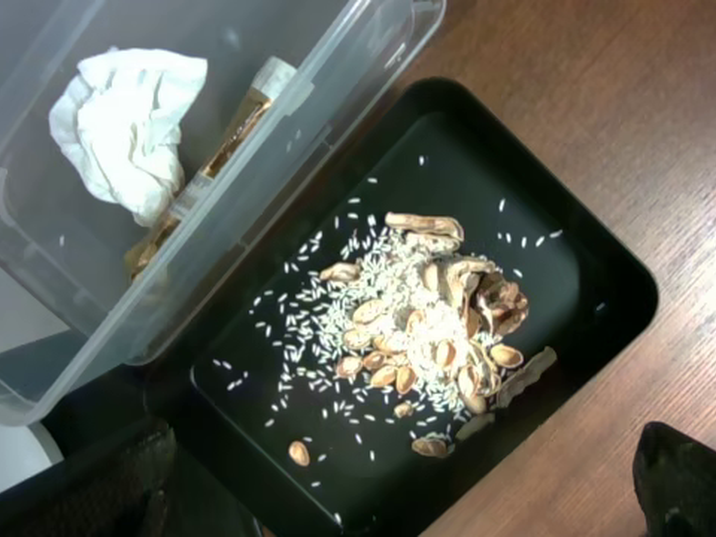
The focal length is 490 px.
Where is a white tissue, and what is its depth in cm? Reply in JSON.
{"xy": [126, 102], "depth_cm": 27.5}
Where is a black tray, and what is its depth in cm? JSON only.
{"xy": [446, 163], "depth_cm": 30.3}
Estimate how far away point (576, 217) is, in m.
0.29
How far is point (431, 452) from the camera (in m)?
0.32
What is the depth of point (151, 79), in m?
0.28
